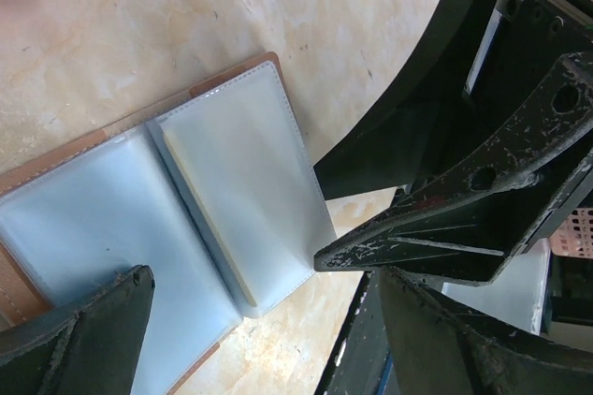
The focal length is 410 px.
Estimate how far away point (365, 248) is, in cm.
17.5
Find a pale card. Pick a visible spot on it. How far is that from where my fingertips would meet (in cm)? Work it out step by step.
Where the fingertips would meet: pixel (263, 277), depth ~ 14.9 cm
Pale card: pixel (235, 179), depth ~ 17.0 cm
Forward = object depth - fingertip depth = 17.0 - 14.9 = 2.1 cm
Right of the fingertips ~ -1.2 cm
Down from the fingertips ~ -3.8 cm
Total distance = sqrt(forward**2 + right**2 + down**2) = sqrt(2.1**2 + (-1.2)**2 + (-3.8)**2) = 4.5 cm
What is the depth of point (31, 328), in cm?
8.9
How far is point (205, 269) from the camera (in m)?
0.17
